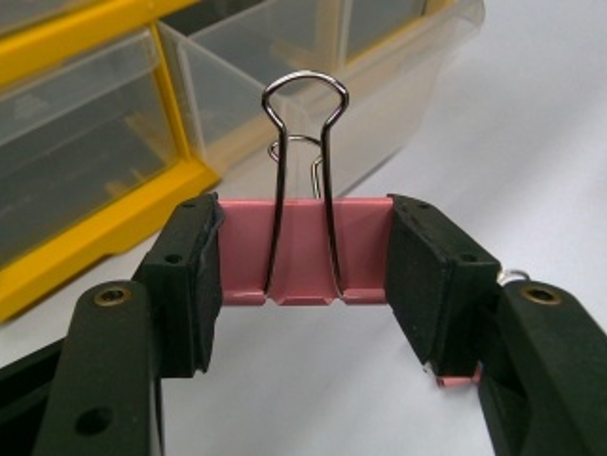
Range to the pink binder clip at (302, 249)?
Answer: 9.1 cm
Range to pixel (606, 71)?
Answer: 34.0 cm
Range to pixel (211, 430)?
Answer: 17.0 cm
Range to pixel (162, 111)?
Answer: 20.5 cm
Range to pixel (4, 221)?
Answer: 17.5 cm
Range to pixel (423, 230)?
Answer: 7.6 cm
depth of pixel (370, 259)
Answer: 9.2 cm
